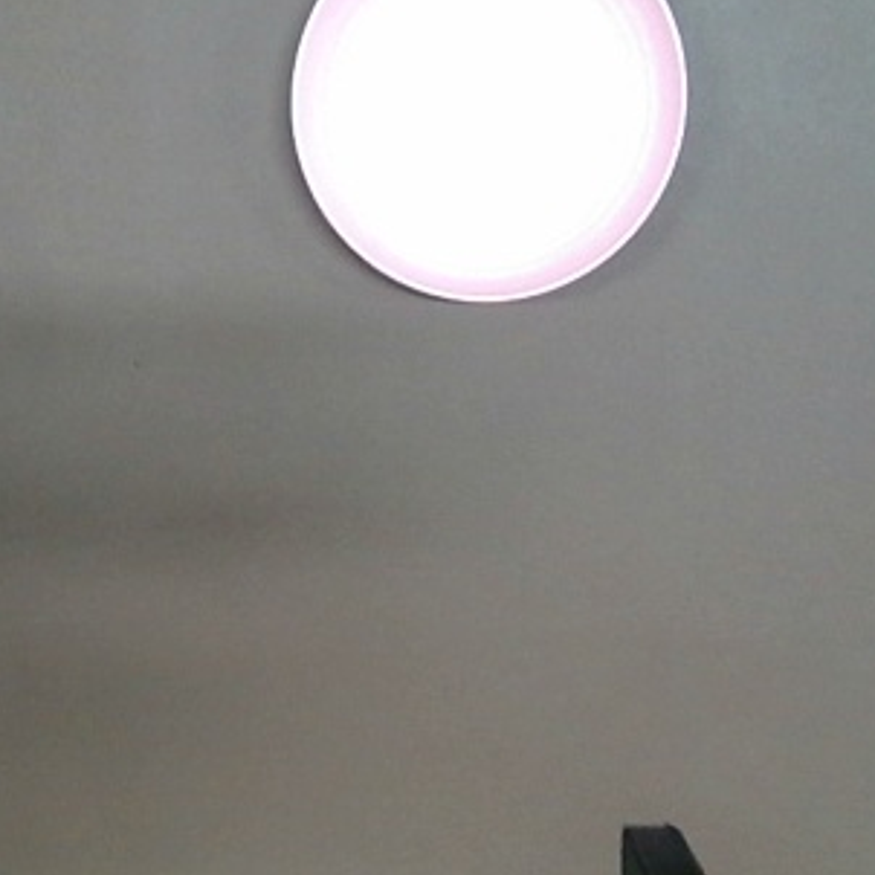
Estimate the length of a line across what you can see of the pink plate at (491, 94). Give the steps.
True span ≈ 19.8 cm
Opposite edges: (291, 98), (688, 98)
Apparent span = 688 - 291 = 397 px
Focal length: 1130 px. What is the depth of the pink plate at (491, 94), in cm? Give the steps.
Depth = focal length * true span / apparent span = 1130 * 19.8 / 397 = 56.4 cm
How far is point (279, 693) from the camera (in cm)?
66.2
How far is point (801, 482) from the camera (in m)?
0.622
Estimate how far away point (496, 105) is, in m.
0.568
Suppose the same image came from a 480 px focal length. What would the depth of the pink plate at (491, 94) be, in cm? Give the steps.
Depth = focal length * true span / apparent span = 480 * 19.8 / 397 = 23.9 cm
